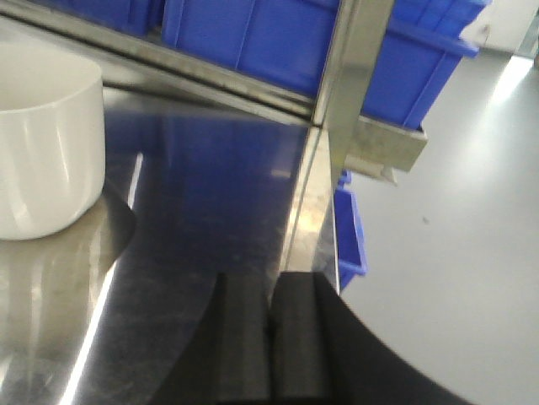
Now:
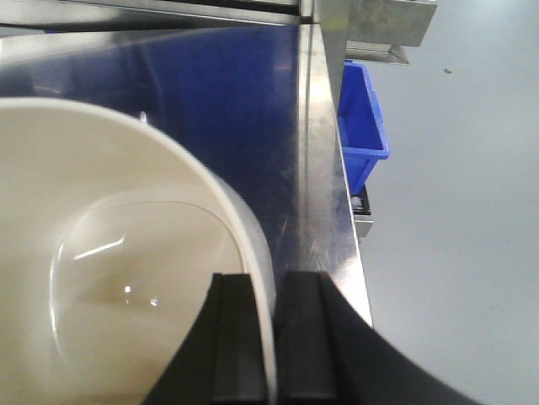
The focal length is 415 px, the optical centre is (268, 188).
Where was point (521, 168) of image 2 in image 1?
[490, 324]
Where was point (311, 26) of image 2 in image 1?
[319, 131]
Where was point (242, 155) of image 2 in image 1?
[245, 210]
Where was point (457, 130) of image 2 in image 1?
[431, 275]
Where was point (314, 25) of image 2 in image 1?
[323, 131]
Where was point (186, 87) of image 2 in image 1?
[205, 149]
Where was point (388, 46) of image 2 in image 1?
[381, 167]
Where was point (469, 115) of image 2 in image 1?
[443, 264]
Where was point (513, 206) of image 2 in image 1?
[480, 360]
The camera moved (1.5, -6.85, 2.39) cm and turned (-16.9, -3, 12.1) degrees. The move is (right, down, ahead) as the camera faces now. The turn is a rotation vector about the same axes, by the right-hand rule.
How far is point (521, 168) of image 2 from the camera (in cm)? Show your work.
Same point in image 1: (490, 324)
Lens distortion: small
With the camera's turn undone = (490, 324) rotated by (16.9, 3, -12.1) degrees = (521, 149)
Disparity in y = 149 - 168 = -19 px
Pixels from centre = 149 - 188 = -39 px
Depth = (focal length · move down - pixels from centre · move ahead) / disparity = (415 · (-6.85) - (-39) · 2.39) / (-19) = (-2842.75 - (-93.21)) / (-19) = -2749.54 / (-19) = 144.7 cm
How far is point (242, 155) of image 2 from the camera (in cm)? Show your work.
Same point in image 1: (245, 210)
Lens distortion: small
With the camera's turn undone = (245, 210) rotated by (16.9, 3, -12.1) degrees = (258, 89)
Disparity in y = 89 - 155 = -66 px
Pixels from centre = 89 - 188 = -99 px
Depth = (focal length · move down - pixels from centre · move ahead) / disparity = (415 · (-6.85) - (-99) · 2.39) / (-66) = (-2842.75 - (-236.61)) / (-66) = -2606.14 / (-66) = 39.5 cm
